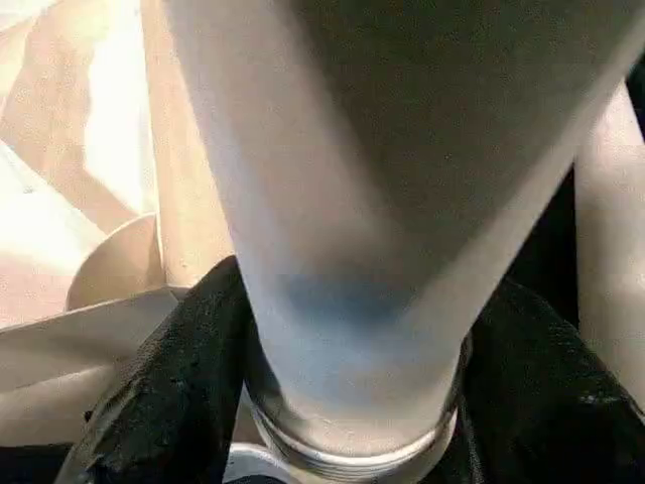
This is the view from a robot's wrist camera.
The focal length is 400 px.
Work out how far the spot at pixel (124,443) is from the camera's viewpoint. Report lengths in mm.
58 mm
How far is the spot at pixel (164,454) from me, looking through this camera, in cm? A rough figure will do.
6 cm
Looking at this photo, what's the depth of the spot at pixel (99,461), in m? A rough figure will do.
0.06 m
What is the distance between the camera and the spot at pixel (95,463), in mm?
58 mm
